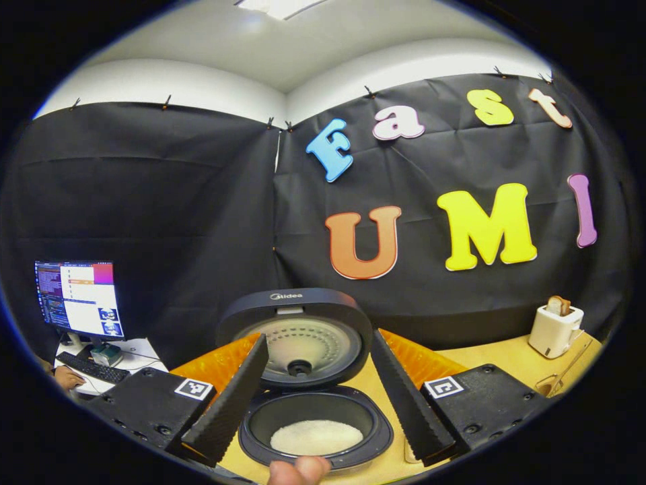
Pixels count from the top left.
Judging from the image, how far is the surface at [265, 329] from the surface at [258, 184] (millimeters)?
It's about 903 millimeters.
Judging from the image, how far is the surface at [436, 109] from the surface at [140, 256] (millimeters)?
It's about 1343 millimeters.
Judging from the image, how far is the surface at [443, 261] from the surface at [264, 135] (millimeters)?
It's about 1108 millimeters.
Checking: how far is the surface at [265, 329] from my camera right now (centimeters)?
The surface at [265, 329] sits about 23.8 centimeters away.
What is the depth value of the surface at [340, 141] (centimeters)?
86.6 centimeters from the camera.
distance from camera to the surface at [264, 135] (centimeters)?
Its depth is about 101.7 centimeters.
